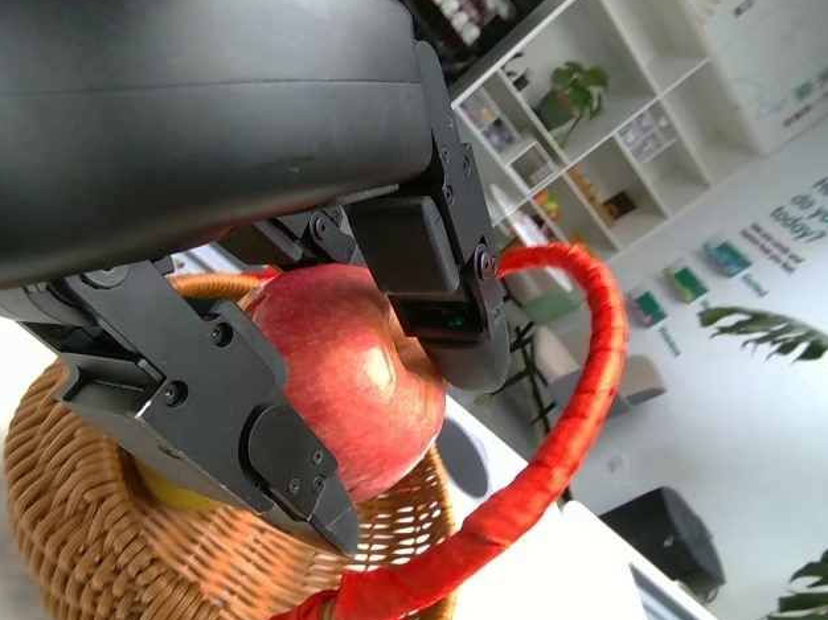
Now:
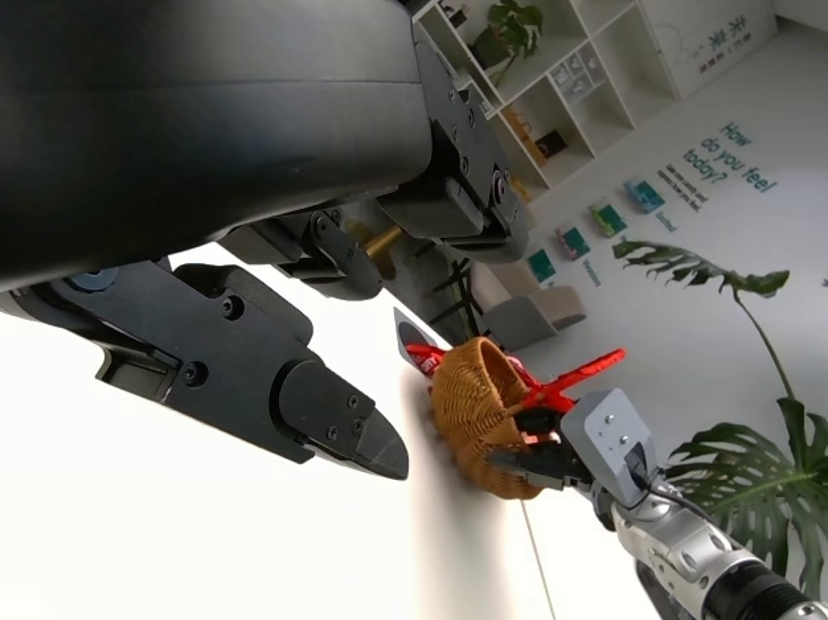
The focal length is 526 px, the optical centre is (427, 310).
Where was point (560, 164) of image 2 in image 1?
[629, 225]
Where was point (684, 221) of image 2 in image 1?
[776, 285]
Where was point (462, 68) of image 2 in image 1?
[525, 130]
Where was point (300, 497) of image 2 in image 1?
out of view
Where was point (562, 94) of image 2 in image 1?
[631, 153]
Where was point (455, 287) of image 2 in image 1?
[518, 354]
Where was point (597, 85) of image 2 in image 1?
[668, 143]
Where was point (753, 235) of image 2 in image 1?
out of view
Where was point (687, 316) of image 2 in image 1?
[787, 393]
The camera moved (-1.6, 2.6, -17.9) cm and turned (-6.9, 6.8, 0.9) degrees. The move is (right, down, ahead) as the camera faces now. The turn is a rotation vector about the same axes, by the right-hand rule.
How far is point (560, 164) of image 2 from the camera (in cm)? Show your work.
In image 1: (629, 225)
Lens distortion: small
With the camera's turn undone = (629, 225) rotated by (6.9, -6.8, -0.9) degrees = (563, 160)
Shift in y = 160 − 164 = -4 px, too small to triangulate
Estimated depth ≈ 408.3 cm
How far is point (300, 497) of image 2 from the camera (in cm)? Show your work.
In image 1: out of view, so can't triangulate
Estimated depth ≈ 36.2 cm
